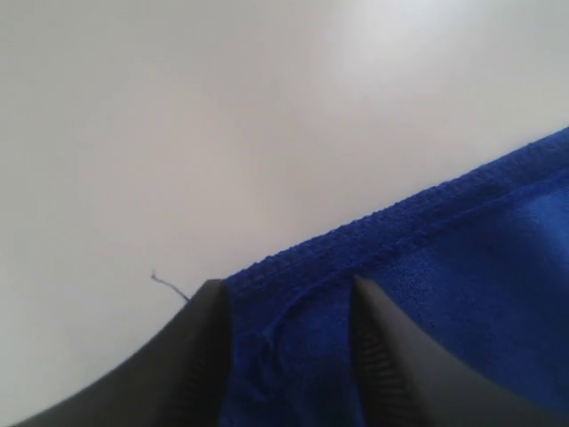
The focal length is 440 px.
the blue towel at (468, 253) horizontal side vs hand ... Right
the blue towel forward distance from tips along the gripper's axis ... 4 cm
